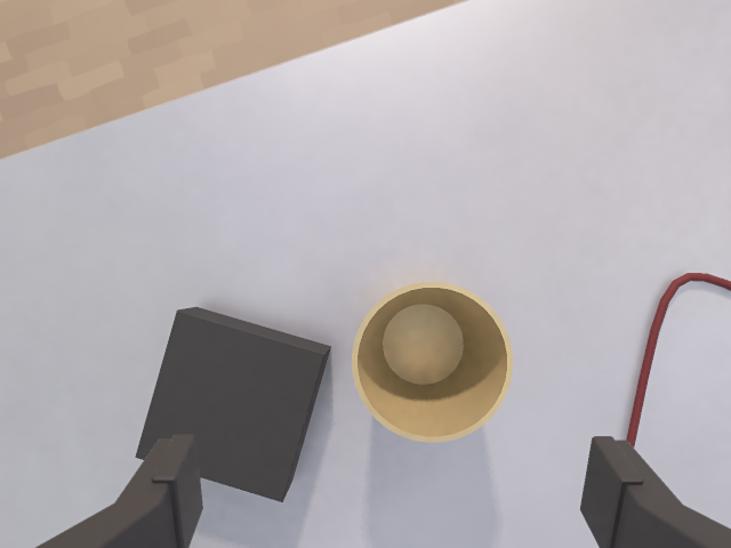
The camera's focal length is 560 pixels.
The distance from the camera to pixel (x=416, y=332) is 37 cm.
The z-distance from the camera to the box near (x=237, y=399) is 34 cm.
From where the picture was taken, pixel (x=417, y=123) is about 37 cm away.
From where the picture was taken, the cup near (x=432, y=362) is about 37 cm away.
